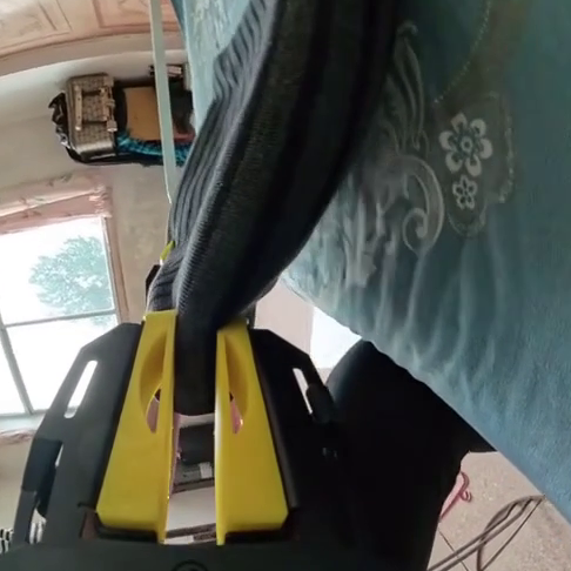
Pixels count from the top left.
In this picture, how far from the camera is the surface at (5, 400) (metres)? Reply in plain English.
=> Its depth is about 3.13 m.
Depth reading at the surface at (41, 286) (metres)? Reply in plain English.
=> Roughly 3.02 m.
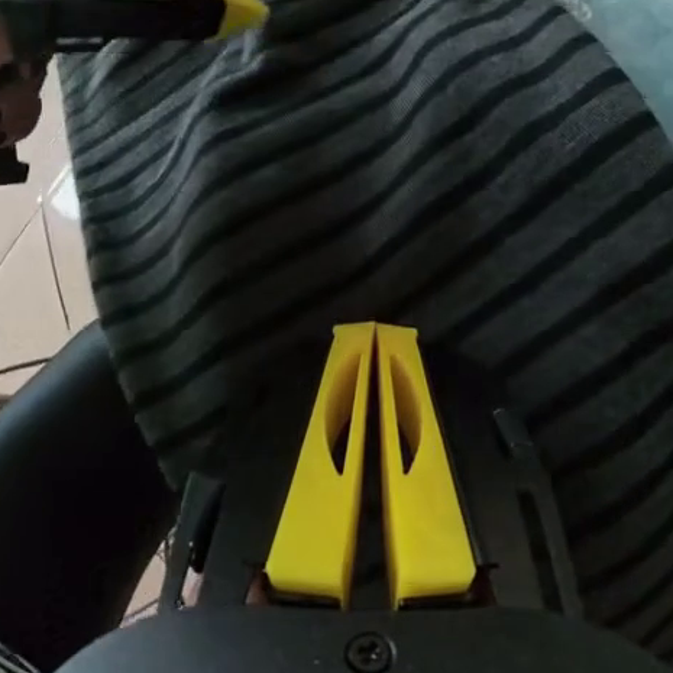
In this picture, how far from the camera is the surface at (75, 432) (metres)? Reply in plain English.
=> Its depth is about 0.27 m.
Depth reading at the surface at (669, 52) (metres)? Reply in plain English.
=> Roughly 0.20 m.
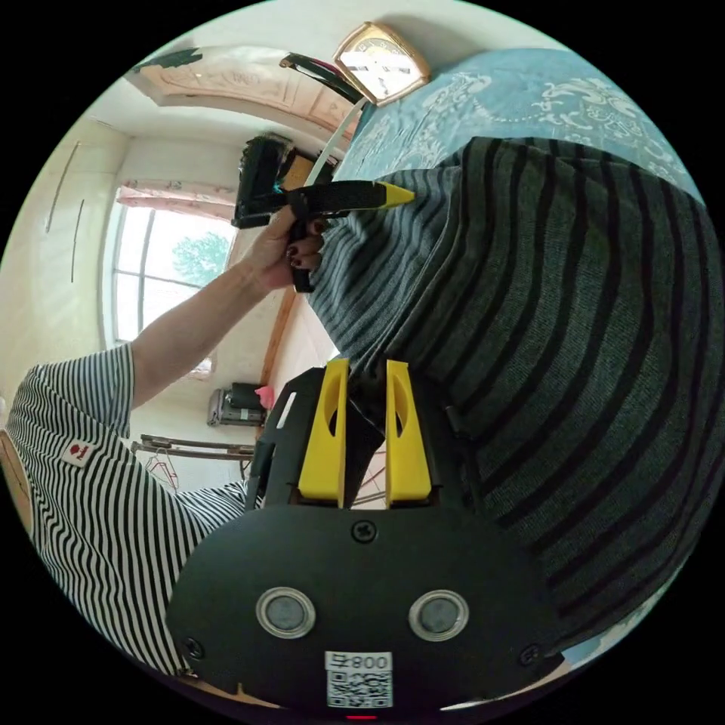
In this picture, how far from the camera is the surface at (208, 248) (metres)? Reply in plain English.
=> Its depth is about 2.45 m.
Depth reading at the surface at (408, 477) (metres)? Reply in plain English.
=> Roughly 0.06 m.
